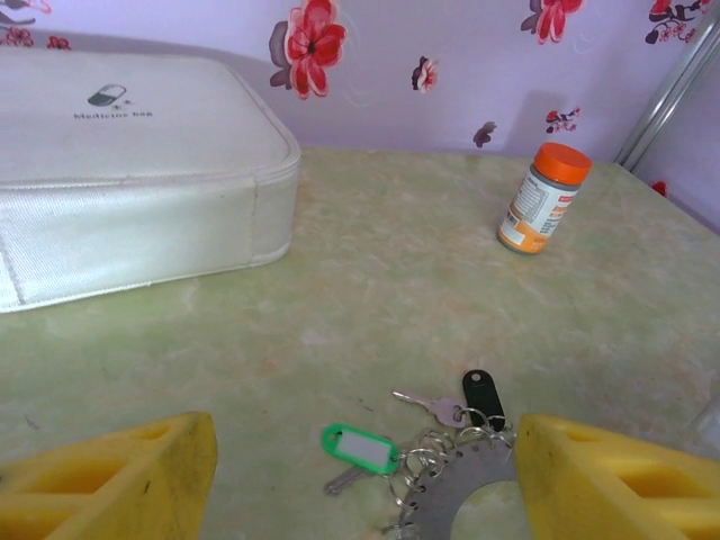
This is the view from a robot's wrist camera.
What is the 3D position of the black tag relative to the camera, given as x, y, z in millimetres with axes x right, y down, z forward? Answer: (88, 90, 317)
